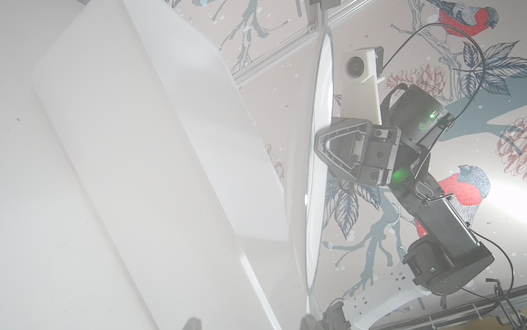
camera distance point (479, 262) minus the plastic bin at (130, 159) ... 219 mm
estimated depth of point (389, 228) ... 922 mm
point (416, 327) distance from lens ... 889 mm
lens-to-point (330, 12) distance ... 900 mm
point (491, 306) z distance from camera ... 843 mm
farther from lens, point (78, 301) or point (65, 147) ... point (65, 147)
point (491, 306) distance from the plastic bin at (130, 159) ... 1117 mm
